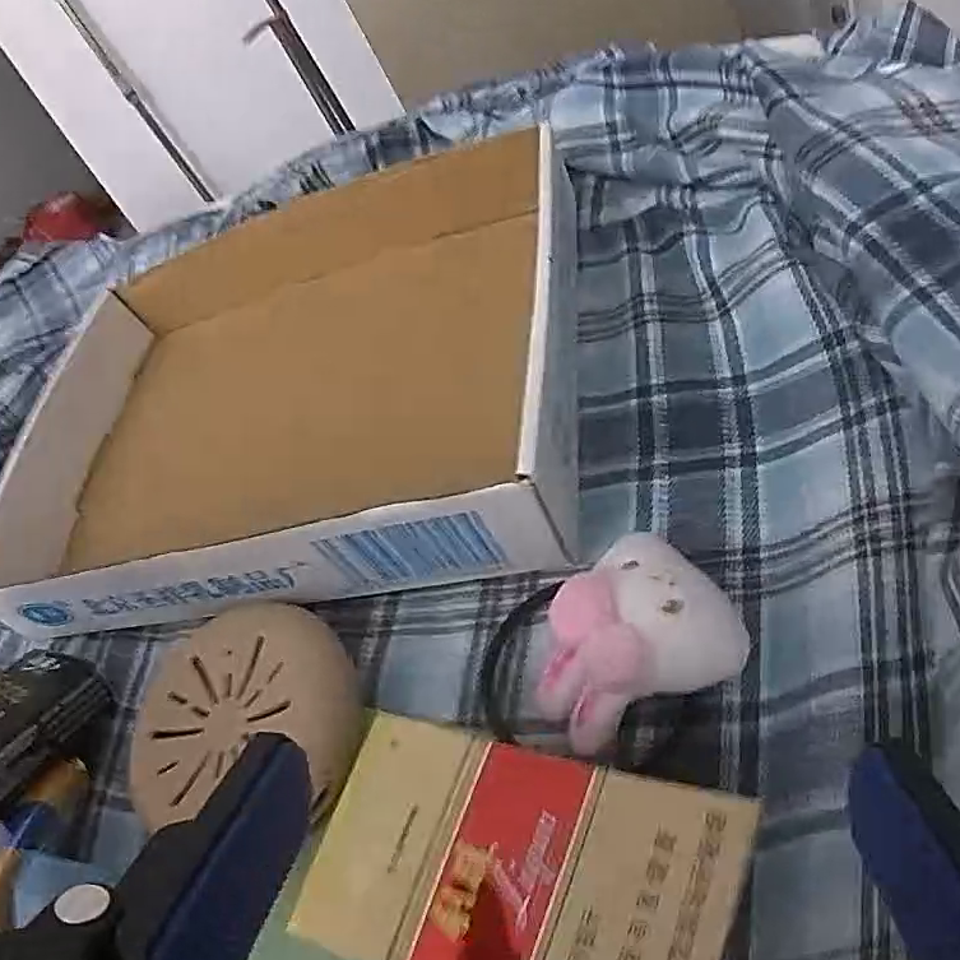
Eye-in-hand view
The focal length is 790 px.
Moving the shallow cardboard box at [337, 397] over to the small pink plush bunny requires a horizontal shift in the frame to the right.
Distance to the camera of the small pink plush bunny, compared with the shallow cardboard box at [337, 397]: closer.
the on-screen vertical direction for getting the shallow cardboard box at [337, 397] to the small pink plush bunny is down
